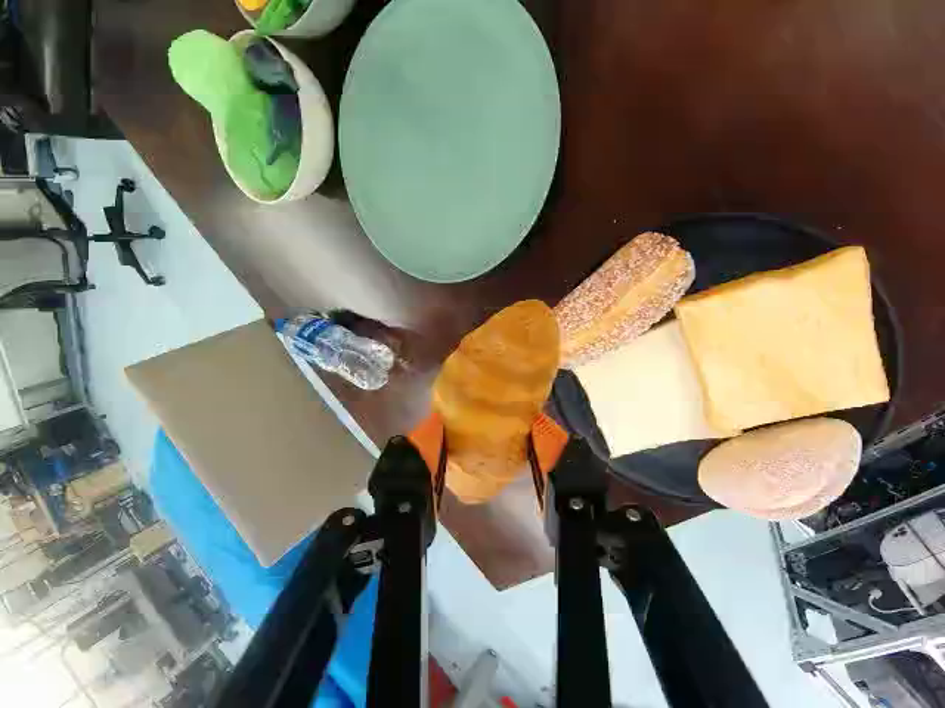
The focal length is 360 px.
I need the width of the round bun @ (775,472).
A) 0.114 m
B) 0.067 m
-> B) 0.067 m
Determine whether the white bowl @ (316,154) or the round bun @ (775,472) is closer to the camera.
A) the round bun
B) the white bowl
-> A) the round bun
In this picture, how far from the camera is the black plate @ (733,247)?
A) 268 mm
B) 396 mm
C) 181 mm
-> A) 268 mm
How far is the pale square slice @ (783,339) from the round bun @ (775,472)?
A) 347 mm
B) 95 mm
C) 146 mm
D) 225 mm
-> B) 95 mm
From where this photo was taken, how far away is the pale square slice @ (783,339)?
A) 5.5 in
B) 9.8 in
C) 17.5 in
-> B) 9.8 in
